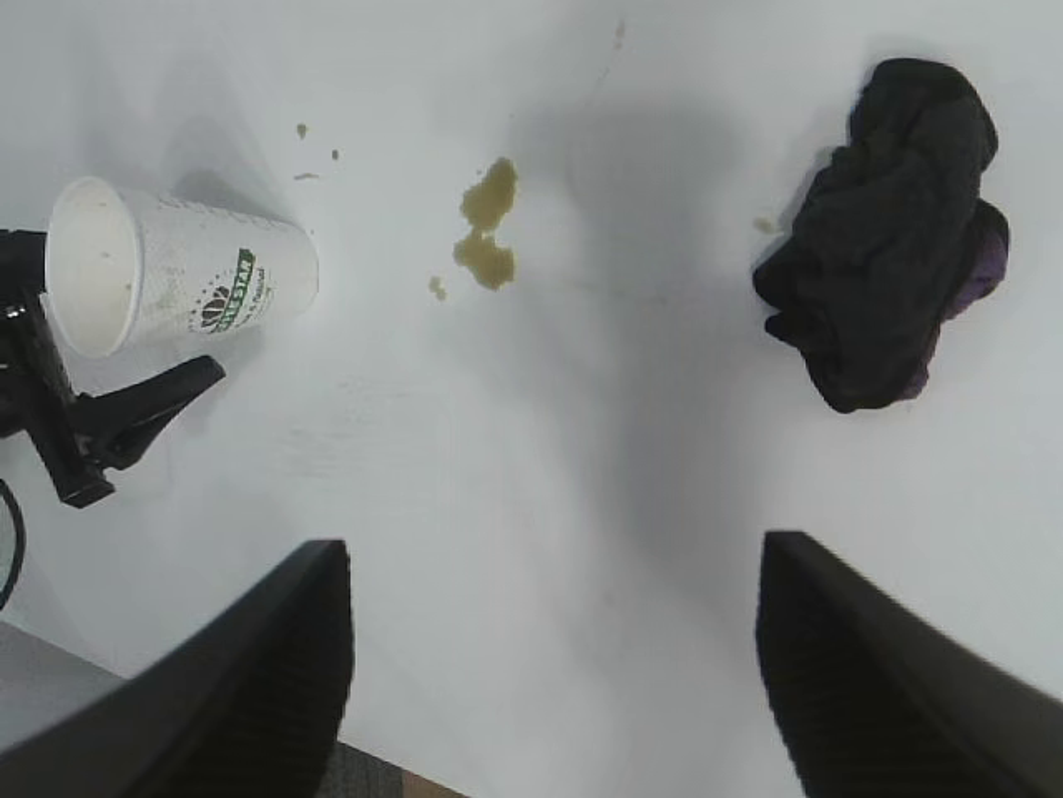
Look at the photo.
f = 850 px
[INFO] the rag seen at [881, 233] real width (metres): 0.066
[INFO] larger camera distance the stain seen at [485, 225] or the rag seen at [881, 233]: stain
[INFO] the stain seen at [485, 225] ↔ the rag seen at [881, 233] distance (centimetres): 19.8
